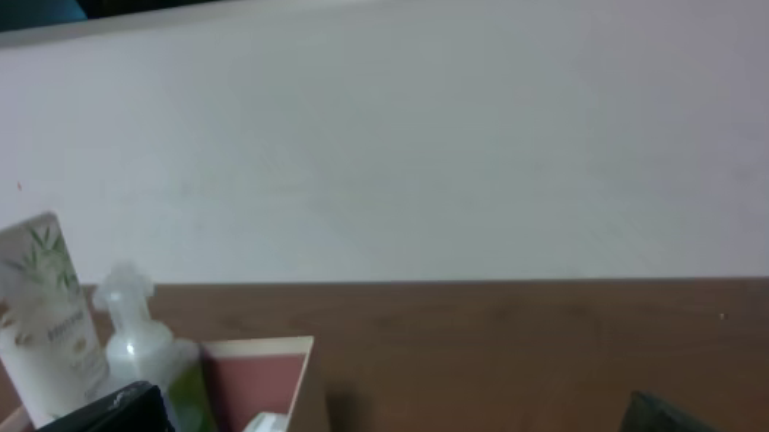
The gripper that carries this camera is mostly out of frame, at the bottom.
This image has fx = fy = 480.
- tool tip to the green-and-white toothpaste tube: 29cm.
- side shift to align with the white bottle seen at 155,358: Left by 15cm.
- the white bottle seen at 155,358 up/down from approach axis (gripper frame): Down by 12cm.
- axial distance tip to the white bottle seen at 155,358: 18cm.
